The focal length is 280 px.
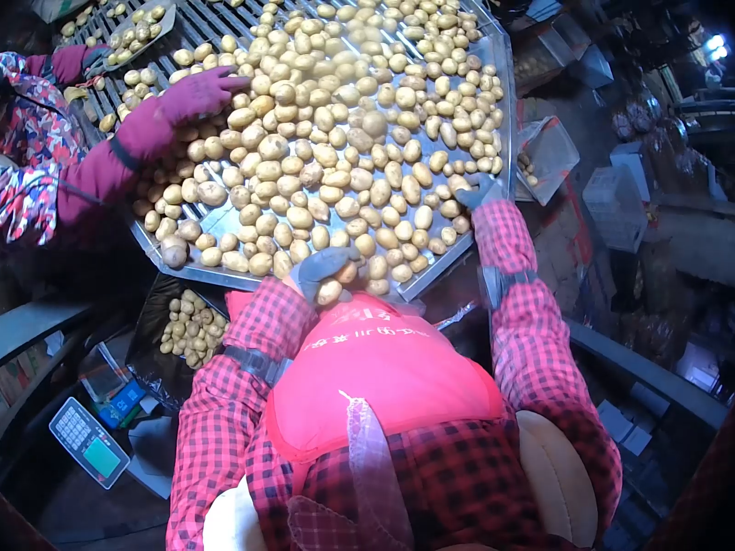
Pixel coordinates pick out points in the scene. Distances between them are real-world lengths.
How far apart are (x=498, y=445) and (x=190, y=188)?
1.965ft

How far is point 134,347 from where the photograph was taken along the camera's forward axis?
61.2cm

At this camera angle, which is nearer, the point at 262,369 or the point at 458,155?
the point at 262,369

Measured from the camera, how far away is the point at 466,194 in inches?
19.74

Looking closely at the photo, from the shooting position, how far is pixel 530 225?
4.733ft

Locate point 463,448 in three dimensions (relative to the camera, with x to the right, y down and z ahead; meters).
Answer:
(0.060, 0.107, 0.146)

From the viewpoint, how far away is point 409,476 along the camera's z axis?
0.445 ft

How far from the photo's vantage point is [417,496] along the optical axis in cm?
12.1

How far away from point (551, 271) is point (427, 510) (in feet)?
5.98

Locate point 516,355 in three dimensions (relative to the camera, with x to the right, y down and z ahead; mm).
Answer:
(197, 106, 326)

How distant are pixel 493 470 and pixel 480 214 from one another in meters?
0.42

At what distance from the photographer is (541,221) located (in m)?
1.45

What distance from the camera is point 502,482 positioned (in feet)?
0.40

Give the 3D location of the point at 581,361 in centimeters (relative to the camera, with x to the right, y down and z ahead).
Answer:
(174.1, 69.8, 173.0)

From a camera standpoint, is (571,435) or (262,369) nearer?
(571,435)

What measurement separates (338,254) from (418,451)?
32.6 cm

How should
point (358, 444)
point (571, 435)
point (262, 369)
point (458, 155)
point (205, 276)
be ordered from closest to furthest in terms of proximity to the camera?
point (358, 444) → point (571, 435) → point (262, 369) → point (205, 276) → point (458, 155)

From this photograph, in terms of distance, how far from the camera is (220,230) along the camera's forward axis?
0.52 metres

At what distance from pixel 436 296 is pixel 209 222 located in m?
1.01

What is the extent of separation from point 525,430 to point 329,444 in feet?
0.60

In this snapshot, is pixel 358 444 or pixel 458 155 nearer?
pixel 358 444

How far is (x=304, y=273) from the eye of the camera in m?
0.42

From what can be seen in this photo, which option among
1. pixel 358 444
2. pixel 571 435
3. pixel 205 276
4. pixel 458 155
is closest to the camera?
pixel 358 444
